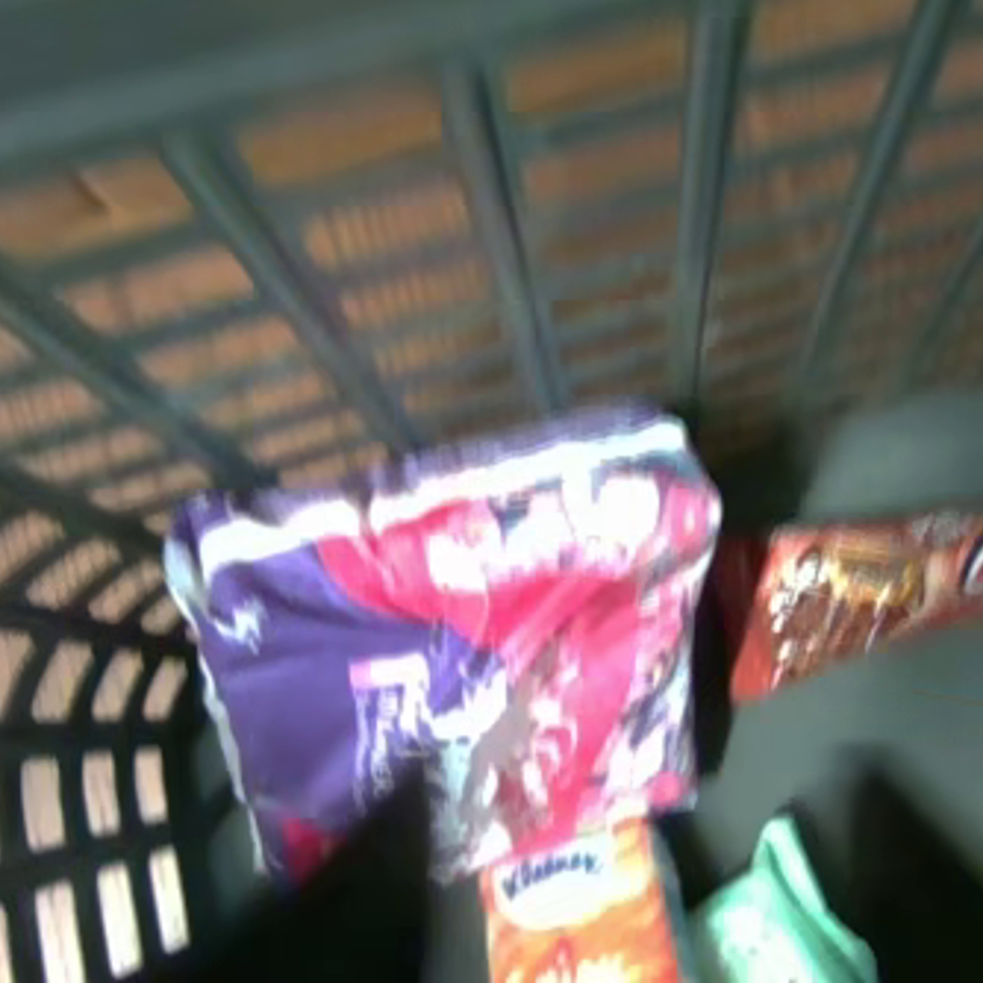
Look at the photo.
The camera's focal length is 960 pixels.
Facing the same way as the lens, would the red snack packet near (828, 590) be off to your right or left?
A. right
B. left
A
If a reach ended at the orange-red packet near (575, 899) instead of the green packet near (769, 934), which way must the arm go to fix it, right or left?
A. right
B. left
A
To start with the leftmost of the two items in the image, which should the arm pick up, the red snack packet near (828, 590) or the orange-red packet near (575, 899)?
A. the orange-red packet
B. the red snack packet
A
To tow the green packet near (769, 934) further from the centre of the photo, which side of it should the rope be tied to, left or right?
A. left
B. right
B
